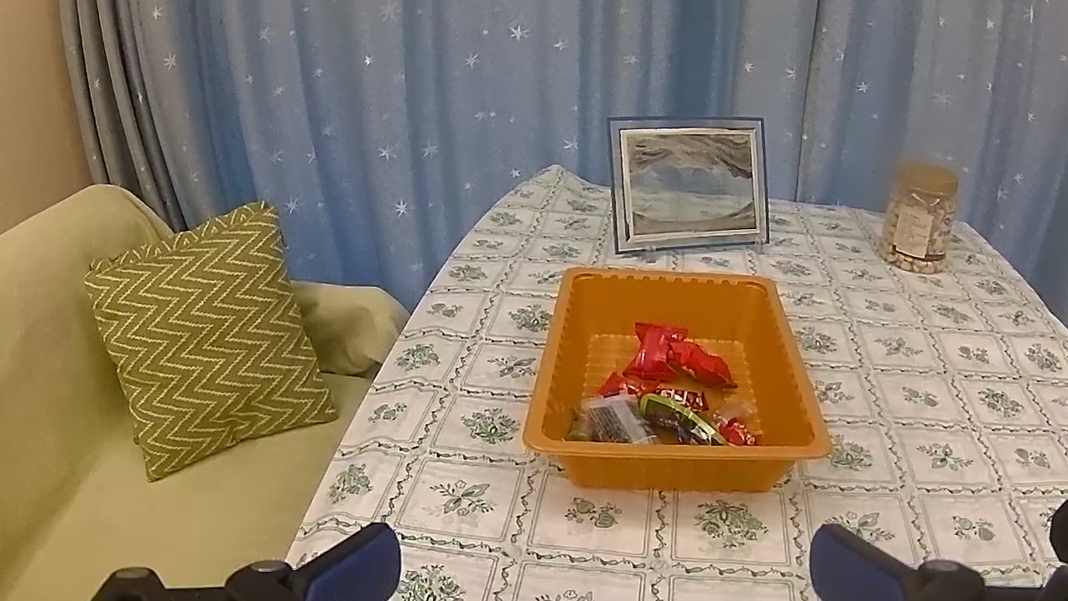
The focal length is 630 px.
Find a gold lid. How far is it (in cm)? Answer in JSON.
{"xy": [926, 177], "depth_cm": 72.4}
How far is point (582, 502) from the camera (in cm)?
45.4
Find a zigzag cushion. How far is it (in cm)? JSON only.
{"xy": [204, 337], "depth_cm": 86.9}
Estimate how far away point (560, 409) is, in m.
0.475
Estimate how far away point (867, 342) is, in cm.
63.4
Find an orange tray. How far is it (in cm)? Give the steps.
Pixel: (556, 384)
Opposite edges: (535, 376), (810, 384)
Size in pixels = √((810 - 535)² + (384 - 376)²) = 275 px
True size ≈ 21.4 cm
Depth = focal length · true size / size in pixels = 630 · 21.4 / 275 = 49.0 cm
